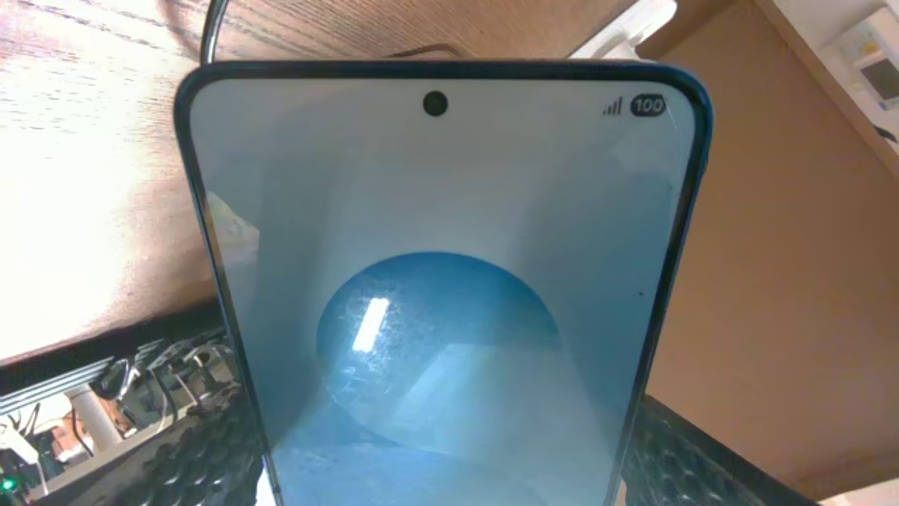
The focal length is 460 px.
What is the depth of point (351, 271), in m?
0.076
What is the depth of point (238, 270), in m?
0.077
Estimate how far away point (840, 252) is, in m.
0.746
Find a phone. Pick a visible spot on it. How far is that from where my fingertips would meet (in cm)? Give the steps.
Where the fingertips would meet: at (445, 415), depth ≈ 9.5 cm
Phone: at (444, 201), depth ≈ 7.1 cm
Ahead = object depth − fingertip depth = 7.1 − 9.5 = -2.4 cm
Right of the fingertips ≈ 0.0 cm
Down from the fingertips ≈ -4.2 cm
Distance = √(ahead² + right² + down²) = √((-2.4)² + 0.0² + (-4.2)²) = 4.8 cm
